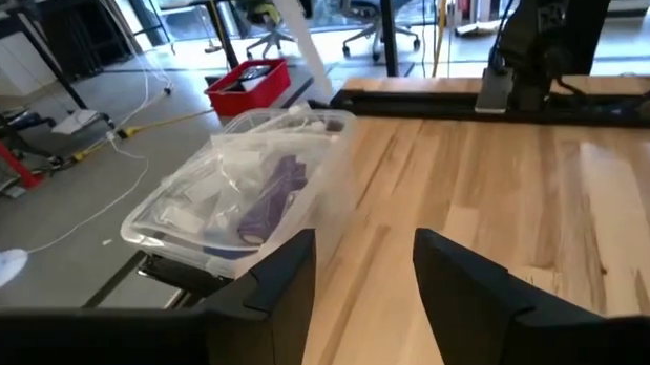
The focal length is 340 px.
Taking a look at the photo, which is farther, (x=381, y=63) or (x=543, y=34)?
(x=381, y=63)

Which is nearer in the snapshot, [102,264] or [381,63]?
[102,264]

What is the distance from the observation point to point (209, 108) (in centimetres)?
299.5

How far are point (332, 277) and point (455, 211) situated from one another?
195mm

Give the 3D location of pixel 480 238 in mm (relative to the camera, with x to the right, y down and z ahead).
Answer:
(198, 72, 430)

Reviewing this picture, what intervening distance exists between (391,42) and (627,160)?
76.61 inches

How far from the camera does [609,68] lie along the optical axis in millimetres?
2213

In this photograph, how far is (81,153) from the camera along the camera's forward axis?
9.133ft

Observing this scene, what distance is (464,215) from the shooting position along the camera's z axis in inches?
18.26

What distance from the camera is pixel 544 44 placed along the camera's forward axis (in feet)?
1.675

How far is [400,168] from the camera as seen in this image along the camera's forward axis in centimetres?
57.2

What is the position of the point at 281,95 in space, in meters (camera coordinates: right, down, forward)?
(-0.344, -0.693, 2.730)

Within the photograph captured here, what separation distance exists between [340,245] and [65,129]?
11.337 feet

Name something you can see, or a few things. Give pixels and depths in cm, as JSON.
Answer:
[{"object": "navy-purple bandage", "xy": [272, 197], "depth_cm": 34.2}]

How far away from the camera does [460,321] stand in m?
0.074

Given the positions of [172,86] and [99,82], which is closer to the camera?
[172,86]

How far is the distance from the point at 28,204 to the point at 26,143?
2.580ft

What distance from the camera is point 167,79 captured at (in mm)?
3842
